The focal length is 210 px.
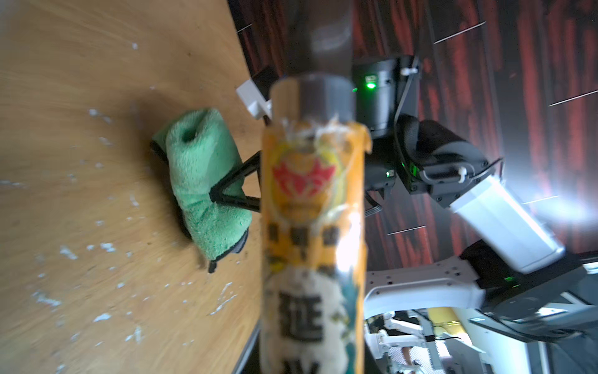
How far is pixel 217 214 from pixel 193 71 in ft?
0.84

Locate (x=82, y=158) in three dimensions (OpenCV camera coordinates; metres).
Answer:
(-0.185, -0.024, 0.173)

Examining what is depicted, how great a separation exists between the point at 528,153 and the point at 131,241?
84.0 cm

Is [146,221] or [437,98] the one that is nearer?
[146,221]

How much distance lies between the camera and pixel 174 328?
0.21 meters

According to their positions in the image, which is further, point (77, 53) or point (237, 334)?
point (237, 334)

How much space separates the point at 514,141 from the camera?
55.1 centimetres

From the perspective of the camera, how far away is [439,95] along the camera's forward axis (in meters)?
0.56

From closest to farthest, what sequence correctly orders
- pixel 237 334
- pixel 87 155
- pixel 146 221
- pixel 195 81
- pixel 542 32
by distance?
pixel 87 155 < pixel 146 221 < pixel 237 334 < pixel 195 81 < pixel 542 32

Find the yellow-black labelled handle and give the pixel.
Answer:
(312, 227)

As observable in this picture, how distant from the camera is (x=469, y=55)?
52.8cm

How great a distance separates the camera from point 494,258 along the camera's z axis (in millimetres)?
298

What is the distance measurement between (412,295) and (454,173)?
206mm

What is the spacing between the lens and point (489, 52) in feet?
1.71

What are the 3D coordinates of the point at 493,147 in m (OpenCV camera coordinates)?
(0.502, -0.106, 0.563)

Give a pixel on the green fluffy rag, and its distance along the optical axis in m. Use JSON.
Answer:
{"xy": [204, 175], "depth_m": 0.207}

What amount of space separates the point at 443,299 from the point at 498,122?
19.47 inches

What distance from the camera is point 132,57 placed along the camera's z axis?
241 millimetres

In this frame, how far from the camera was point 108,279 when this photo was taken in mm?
170
